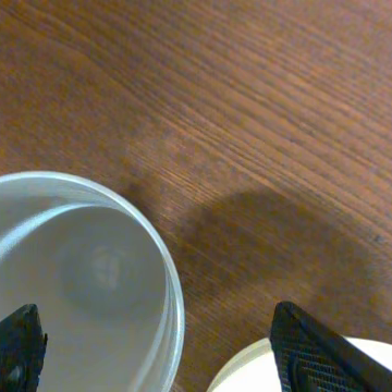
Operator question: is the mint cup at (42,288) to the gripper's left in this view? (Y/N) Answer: Y
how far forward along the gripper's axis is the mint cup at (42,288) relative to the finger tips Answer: 2.4 inches in the pointing direction.
